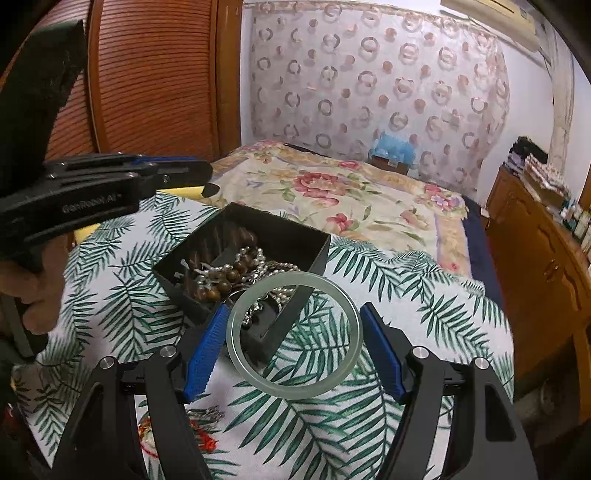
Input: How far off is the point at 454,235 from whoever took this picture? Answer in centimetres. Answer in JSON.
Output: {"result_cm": 81.3}
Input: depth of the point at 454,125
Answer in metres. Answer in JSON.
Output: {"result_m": 1.270}
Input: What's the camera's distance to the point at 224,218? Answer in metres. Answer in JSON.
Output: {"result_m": 0.258}
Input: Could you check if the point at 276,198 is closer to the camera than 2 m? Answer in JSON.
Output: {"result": true}
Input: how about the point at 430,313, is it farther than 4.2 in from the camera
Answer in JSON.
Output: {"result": true}
